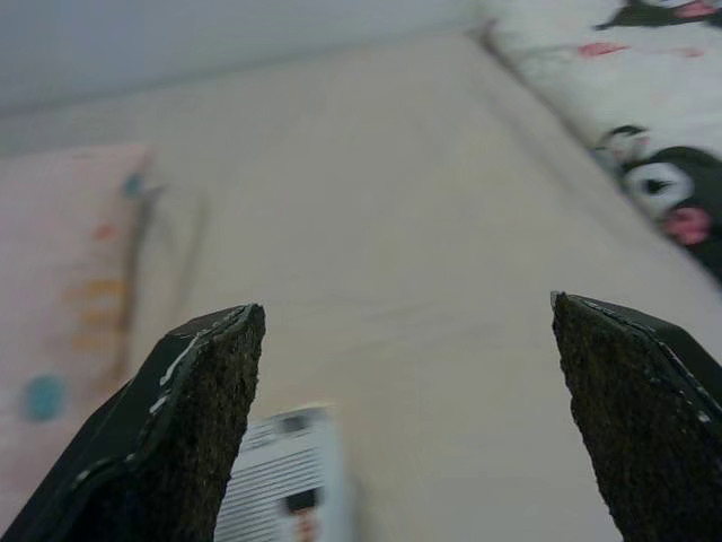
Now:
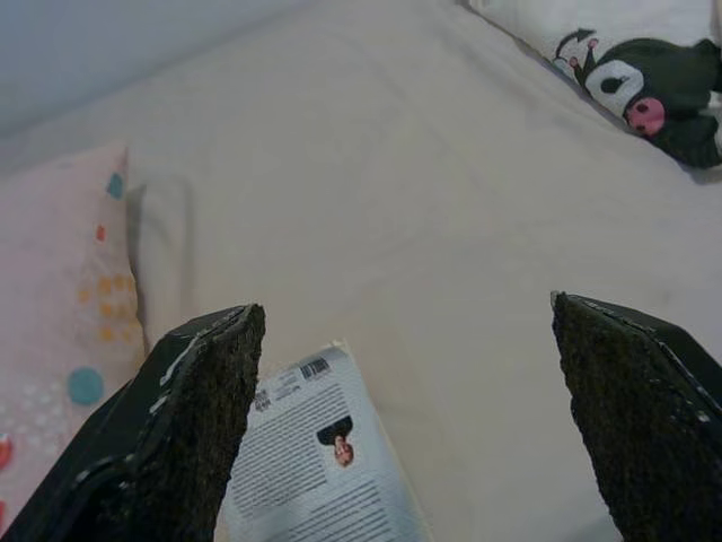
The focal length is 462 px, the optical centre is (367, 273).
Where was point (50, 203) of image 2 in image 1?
[60, 192]
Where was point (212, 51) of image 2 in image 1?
[260, 69]
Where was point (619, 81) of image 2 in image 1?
[664, 185]
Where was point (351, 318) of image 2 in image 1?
[344, 376]
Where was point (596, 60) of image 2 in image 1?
[642, 158]
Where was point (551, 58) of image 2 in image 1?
[594, 146]
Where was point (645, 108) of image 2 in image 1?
[688, 218]
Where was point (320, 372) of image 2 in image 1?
[298, 431]
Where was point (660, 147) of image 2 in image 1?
[699, 258]
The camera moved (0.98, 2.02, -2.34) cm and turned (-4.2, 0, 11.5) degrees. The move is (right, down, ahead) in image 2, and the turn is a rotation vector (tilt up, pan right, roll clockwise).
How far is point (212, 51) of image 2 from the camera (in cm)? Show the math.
Same point in image 1: (260, 69)
Lens distortion: small
Without the rotation = (260, 69) rotated by (4.2, 0, -11.5) degrees = (213, 54)
Parallax in y = 54 - 51 = 3 px, too small to triangulate
Depth by eye ≈ 85.7 cm
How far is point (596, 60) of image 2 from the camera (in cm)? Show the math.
Same point in image 1: (642, 158)
Lens distortion: small
Without the rotation = (642, 158) rotated by (4.2, 0, -11.5) degrees = (616, 67)
Parallax in x = 616 - 596 = 20 px
Pixels from centre = 616 - 367 = 249 px
Depth = (focal length · move right - pixels from centre · move ahead) / parallax = (462 · 0.98 - 249 · (-2.34)) / 20 = (452.76 - (-582.66)) / 20 = 1035.42 / 20 = 51.8 cm
